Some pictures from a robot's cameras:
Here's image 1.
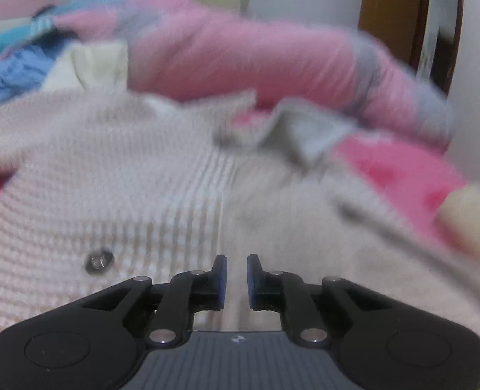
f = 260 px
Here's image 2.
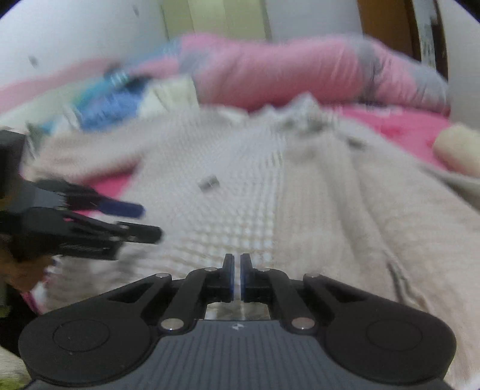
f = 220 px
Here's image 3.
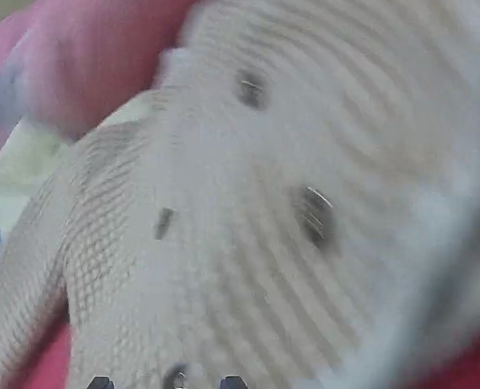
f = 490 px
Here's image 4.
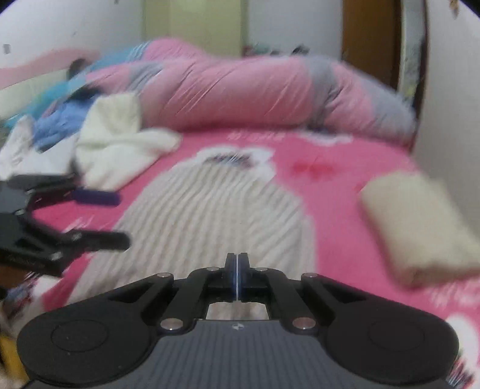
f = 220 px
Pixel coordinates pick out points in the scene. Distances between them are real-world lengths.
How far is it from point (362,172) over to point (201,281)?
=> 322 millimeters
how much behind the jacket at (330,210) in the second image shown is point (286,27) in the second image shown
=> 1511 millimeters
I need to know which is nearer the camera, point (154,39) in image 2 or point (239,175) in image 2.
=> Point (239,175) in image 2
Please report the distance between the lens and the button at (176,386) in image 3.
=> 252 millimeters
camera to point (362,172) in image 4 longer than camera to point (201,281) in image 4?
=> Yep
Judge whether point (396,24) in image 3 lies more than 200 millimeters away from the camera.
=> Yep
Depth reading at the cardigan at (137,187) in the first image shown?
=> 289 millimeters
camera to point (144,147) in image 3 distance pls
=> 586 millimeters
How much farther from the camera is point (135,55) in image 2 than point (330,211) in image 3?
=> 1216 millimeters
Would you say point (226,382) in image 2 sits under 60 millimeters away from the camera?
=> Yep
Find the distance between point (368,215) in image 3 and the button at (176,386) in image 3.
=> 137 millimeters
